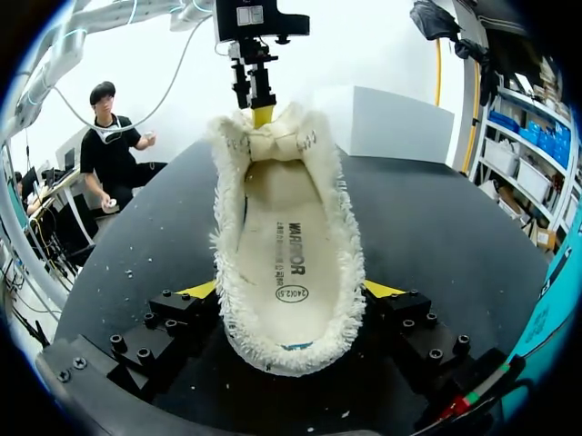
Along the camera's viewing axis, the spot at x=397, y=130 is 12.8 inches out.
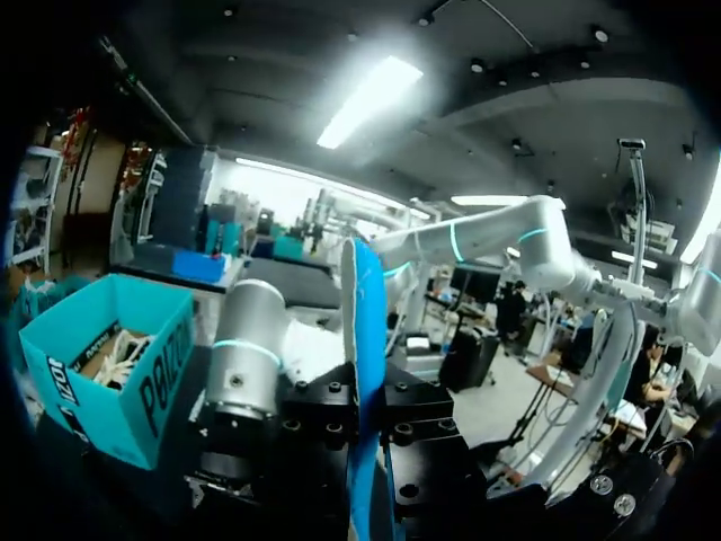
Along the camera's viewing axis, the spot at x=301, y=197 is 193.1 inches out.
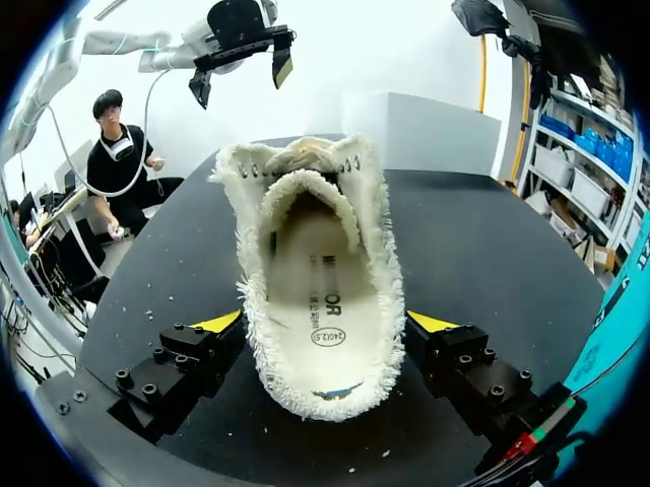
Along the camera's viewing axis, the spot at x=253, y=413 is 3.3 inches out.
